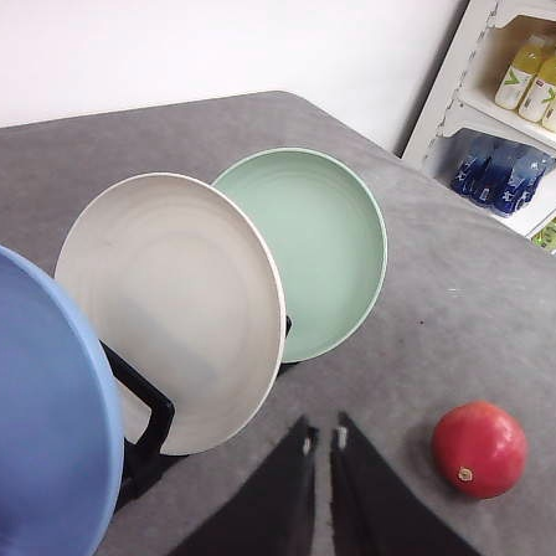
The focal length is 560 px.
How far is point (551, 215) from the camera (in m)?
2.022
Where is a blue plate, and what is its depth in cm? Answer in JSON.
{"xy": [15, 418], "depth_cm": 33.4}
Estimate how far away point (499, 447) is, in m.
0.476
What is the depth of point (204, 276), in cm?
42.8
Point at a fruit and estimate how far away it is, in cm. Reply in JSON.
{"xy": [478, 443], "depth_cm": 47.8}
